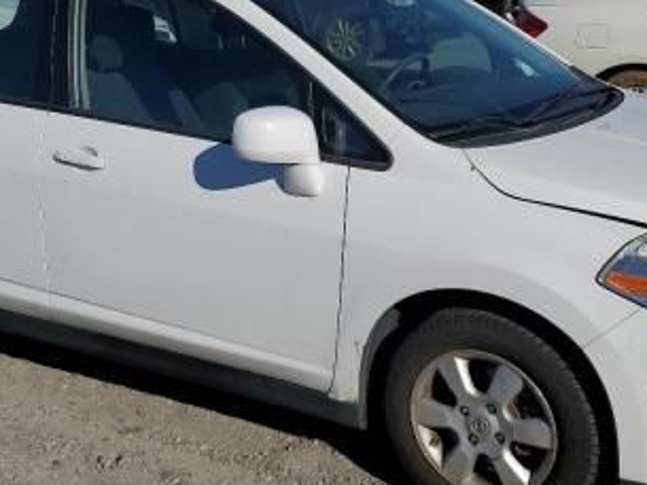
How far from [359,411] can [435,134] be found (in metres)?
0.89

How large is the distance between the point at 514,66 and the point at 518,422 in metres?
1.49

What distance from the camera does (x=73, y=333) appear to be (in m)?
4.09

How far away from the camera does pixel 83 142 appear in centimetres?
383

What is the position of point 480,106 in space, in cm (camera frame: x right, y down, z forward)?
(51, -44, 367)

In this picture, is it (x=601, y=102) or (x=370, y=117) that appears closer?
(x=370, y=117)

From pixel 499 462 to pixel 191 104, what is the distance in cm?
151

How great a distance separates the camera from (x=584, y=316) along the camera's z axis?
9.82 feet

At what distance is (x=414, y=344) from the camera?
3.29 meters

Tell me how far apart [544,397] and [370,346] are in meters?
0.55

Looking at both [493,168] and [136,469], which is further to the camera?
[136,469]

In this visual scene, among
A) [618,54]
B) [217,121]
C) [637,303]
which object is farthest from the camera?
[618,54]

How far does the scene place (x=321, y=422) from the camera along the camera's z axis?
4099 mm

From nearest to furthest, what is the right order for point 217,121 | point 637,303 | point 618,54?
point 637,303 < point 217,121 < point 618,54

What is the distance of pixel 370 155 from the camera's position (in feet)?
10.9

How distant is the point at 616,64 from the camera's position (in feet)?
24.0

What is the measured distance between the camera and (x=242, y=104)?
11.7 ft

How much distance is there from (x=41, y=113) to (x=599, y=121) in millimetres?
1935

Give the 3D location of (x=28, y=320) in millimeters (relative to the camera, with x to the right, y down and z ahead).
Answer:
(-1102, 293, 4213)

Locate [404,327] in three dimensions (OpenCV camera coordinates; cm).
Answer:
(24, 25, 336)

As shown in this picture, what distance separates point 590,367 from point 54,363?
2.47 metres

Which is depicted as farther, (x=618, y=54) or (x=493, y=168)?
(x=618, y=54)

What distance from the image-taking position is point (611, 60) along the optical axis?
7301mm
